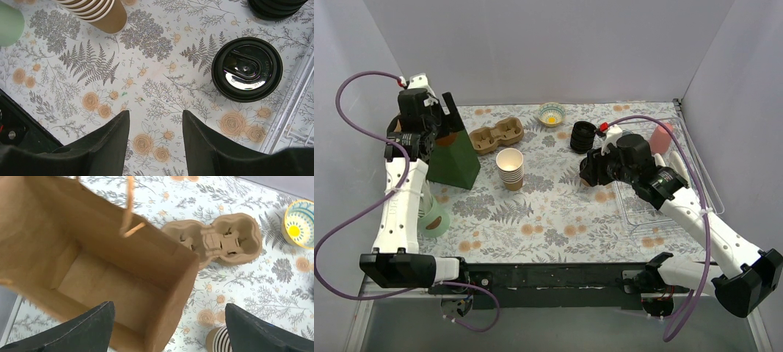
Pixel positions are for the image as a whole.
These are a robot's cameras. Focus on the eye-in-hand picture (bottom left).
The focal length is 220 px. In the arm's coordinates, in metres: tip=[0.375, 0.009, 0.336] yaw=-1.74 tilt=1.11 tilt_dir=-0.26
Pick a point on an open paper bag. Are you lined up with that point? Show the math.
Open paper bag: at (82, 269)
Spot straight below the gripper: (144, 321)
Error right in the image ≈ -0.134 m
Error up in the image ≈ 0.107 m
Image right, in the arm's axes = (cos(yaw), sin(yaw)) = (cos(-1.74), sin(-1.74)) = (-0.168, -0.986)
Image up, in the arm's axes = (-sin(yaw), cos(yaw)) = (0.986, -0.168)
Move = error right × image right + error up × image up = -0.134 × (-0.168, -0.986) + 0.107 × (0.986, -0.168) = (0.128, 0.114) m
New position = tip + move = (0.375, 0.009) + (0.128, 0.114) = (0.503, 0.123) m
Distance to move = √(0.128² + 0.114²) = 0.171 m
Lined up (within 0.02 m)? 0.171 ≥ 0.02, so no
